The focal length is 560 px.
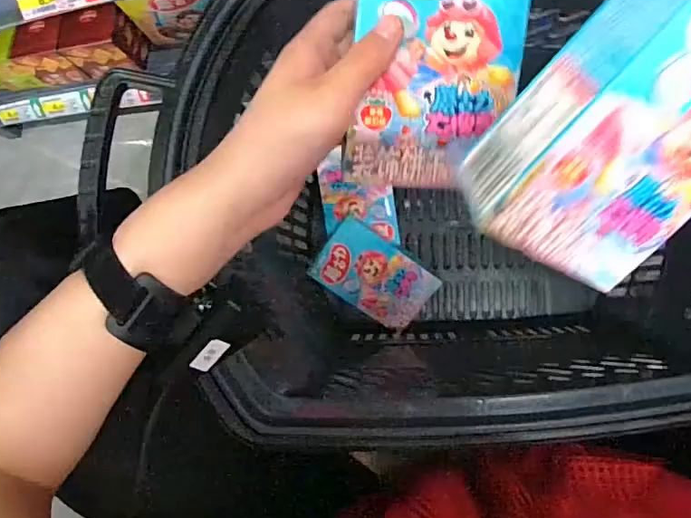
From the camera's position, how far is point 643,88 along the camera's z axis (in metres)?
0.154

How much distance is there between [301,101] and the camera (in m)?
0.240

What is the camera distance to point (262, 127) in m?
0.239

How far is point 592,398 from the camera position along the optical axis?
0.366 metres

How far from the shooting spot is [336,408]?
14.85 inches

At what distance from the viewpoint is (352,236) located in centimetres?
63.4

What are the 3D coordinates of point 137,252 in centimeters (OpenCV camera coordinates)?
(-9.6, -0.2, 24.4)

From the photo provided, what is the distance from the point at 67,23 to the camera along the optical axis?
58.0 cm

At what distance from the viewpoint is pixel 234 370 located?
1.329 ft

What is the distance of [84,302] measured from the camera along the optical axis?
9.46 inches

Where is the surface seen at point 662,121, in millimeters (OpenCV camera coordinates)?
(108, -46, 165)

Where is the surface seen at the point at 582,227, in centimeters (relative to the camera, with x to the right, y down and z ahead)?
(8.8, -1.1, 19.6)
